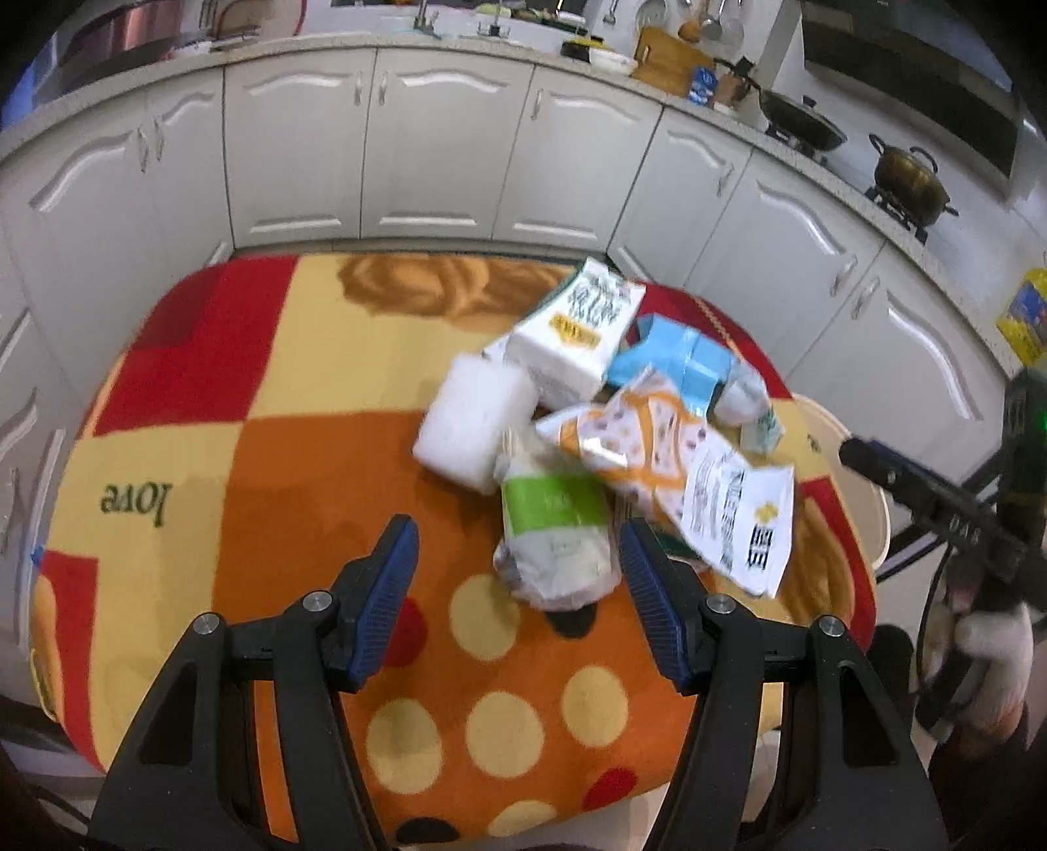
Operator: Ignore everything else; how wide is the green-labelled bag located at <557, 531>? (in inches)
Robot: About 1.8 inches
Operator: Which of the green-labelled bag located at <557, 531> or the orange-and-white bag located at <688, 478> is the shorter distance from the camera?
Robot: The green-labelled bag
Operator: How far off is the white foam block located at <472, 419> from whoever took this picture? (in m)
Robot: About 0.180 metres
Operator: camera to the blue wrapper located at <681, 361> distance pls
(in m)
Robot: About 0.222 metres
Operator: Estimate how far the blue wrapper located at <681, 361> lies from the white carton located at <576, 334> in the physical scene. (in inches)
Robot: About 2.8 inches
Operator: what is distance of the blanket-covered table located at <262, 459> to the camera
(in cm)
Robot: About 17.9 centimetres
